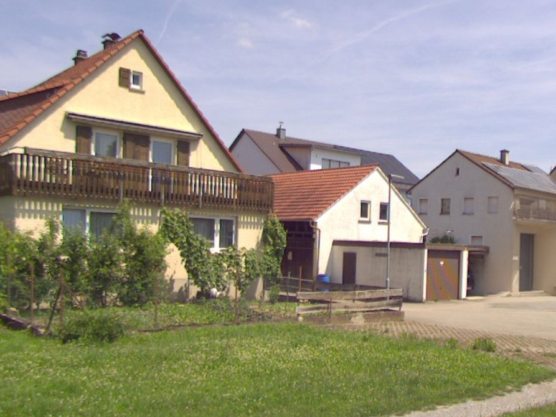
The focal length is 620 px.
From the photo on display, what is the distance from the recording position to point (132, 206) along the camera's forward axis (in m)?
20.8

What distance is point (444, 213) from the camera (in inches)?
1762

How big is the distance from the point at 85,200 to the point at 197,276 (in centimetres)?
414

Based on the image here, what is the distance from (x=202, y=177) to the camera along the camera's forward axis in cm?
2204

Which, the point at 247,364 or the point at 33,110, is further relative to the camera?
the point at 33,110

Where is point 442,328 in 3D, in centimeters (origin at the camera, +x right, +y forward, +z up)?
(427, 1553, -298)

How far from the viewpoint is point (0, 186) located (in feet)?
63.9

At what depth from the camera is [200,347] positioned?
10.8 meters

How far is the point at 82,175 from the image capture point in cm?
1966

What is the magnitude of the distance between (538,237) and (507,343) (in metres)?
32.8

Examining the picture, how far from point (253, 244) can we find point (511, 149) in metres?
29.9

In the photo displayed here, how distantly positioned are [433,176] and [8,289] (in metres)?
35.7

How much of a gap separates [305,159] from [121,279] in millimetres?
28215

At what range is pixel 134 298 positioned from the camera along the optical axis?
18973mm

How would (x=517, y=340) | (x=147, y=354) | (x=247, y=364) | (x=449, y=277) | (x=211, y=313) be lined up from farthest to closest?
(x=449, y=277)
(x=211, y=313)
(x=517, y=340)
(x=147, y=354)
(x=247, y=364)

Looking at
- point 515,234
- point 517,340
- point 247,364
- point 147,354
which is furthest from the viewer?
point 515,234

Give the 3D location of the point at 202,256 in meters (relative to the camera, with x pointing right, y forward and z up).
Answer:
(-2.49, 21.01, -1.57)

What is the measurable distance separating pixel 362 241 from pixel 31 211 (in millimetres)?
15222

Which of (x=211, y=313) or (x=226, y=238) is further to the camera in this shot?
(x=226, y=238)

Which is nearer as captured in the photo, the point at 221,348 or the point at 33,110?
the point at 221,348

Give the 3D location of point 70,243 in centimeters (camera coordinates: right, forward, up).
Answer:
(-575, 1804, -97)

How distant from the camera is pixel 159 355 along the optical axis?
1015 cm

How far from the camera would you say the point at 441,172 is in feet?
148
